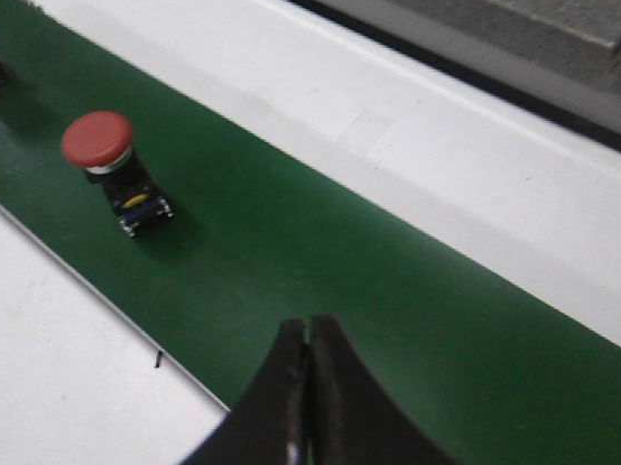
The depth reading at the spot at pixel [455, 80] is 489 millimetres.
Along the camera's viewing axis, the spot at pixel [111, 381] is 369 millimetres out.
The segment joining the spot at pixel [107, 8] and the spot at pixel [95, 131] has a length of 359 millimetres.
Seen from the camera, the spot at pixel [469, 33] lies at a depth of 433 millimetres.
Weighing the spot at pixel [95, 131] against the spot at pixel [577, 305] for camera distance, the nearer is the spot at pixel [95, 131].
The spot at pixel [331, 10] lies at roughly 548 millimetres from the camera.
